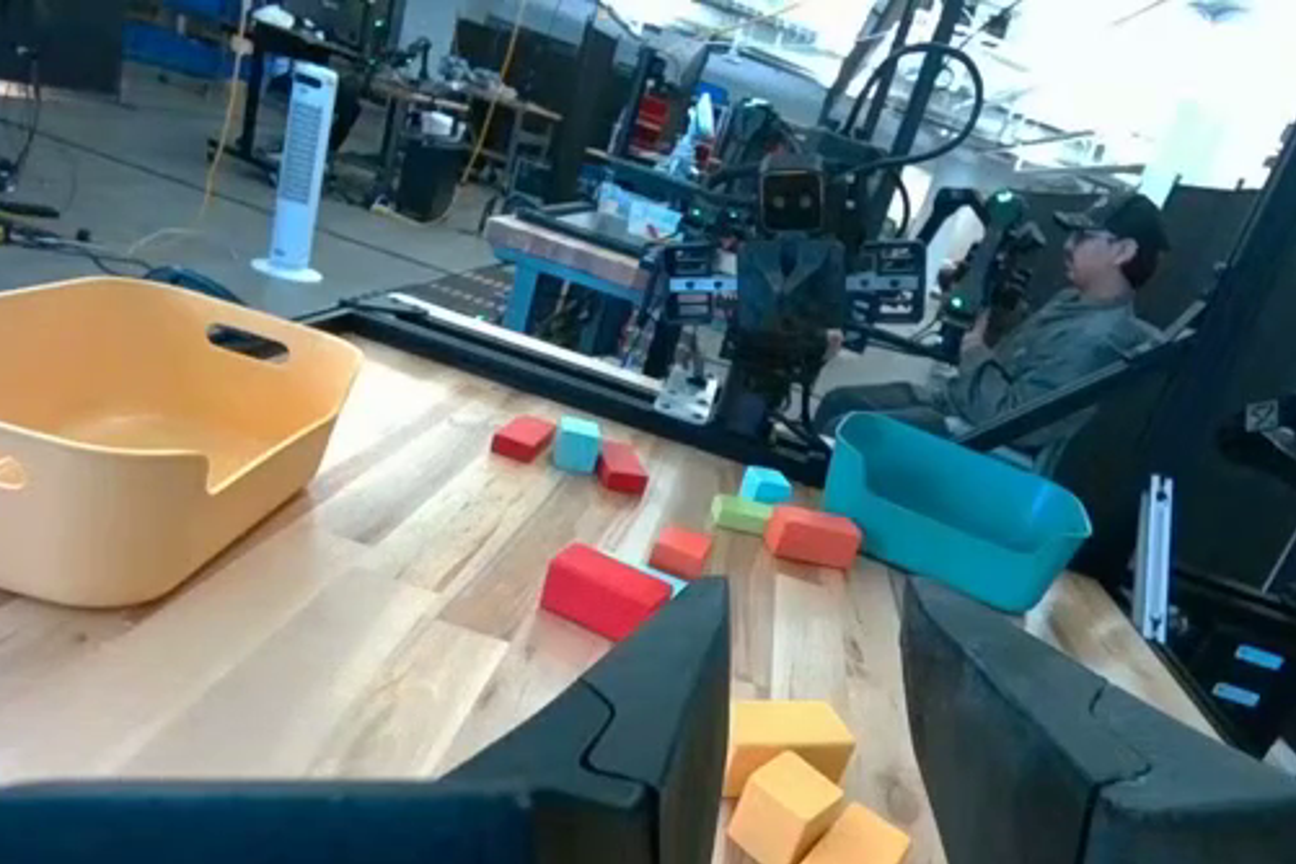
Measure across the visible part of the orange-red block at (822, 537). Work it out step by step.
Real size ≈ 6.8 cm
Endpoints: (766, 527), (858, 545)
Size in the image = sqrt((858 - 766)^2 + (545 - 527)^2) = 94 px
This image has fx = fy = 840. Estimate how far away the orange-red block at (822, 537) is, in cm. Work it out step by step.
Distance from the camera = focal length * real size / size in the image = 840 * 6.8 / 94 = 60.8 cm
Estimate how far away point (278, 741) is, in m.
0.306
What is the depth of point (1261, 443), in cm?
74.2
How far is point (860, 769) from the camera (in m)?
0.400
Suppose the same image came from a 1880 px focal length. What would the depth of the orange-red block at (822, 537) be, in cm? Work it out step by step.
Distance from the camera = focal length * real size / size in the image = 1880 * 6.8 / 94 = 136.0 cm
